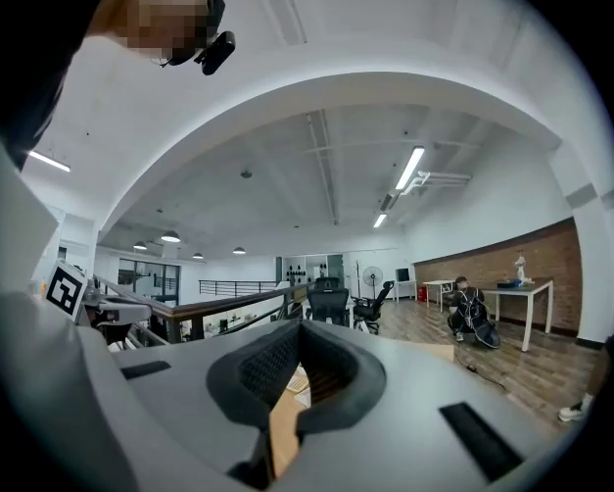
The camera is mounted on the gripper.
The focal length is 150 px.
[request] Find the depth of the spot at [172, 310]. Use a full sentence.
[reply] Along the camera's viewing axis, the spot at [172, 310] is 52.9 cm out.
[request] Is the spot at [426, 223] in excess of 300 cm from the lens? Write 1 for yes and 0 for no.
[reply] 1
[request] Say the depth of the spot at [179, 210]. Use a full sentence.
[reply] From the lens, the spot at [179, 210] is about 398.3 cm away.
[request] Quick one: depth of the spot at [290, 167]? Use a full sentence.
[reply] From the viewpoint of this photo, the spot at [290, 167] is 295.2 cm away.
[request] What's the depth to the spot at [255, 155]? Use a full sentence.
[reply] The z-distance from the camera to the spot at [255, 155] is 254.7 cm.
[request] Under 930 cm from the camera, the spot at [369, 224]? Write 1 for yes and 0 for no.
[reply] 1
